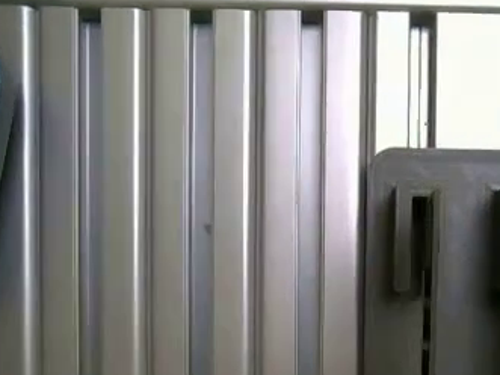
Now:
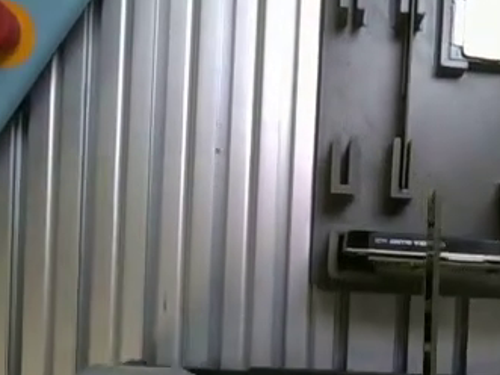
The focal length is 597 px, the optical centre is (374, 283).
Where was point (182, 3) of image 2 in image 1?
[122, 263]
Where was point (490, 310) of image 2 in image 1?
out of view
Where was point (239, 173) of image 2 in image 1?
out of view
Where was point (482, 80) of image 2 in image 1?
out of view
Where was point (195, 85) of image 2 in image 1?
out of view
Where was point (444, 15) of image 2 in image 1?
out of view
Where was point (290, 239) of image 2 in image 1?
out of view
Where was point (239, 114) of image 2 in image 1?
out of view
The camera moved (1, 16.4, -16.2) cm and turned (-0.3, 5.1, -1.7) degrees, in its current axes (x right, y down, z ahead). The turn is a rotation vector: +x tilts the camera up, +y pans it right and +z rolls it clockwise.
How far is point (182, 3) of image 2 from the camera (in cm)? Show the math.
Match in image 1: (122, 263)
Lens distortion: small
Without the rotation = (122, 263) rotated by (0.3, -5.1, 1.7) degrees = (58, 250)
Disparity in y = 250 - 3 = 247 px
Pixels from centre = 250 - 283 = -33 px
Depth = (focal length · move down - pixels from centre · move ahead) / disparity = (597 · 16.4 - (-33) · (-16.2)) / 247 = (9790.8 - 534.6) / 247 = 9256.2 / 247 = 37.5 cm
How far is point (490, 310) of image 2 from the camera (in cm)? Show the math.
Match in image 1: out of view, so can't triangulate
Estimated depth ≈ 39.6 cm
